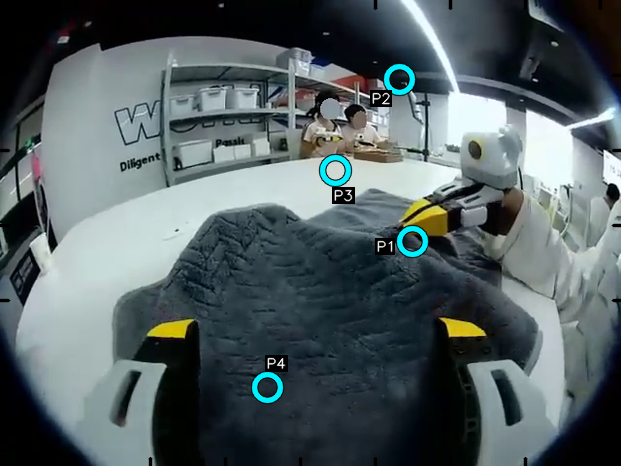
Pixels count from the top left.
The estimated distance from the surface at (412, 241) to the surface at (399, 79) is 602.3 cm.
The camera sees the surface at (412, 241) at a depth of 19.0 cm.
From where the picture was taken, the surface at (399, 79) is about 400.0 cm away.
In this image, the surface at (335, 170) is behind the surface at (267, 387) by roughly 75.4 cm.
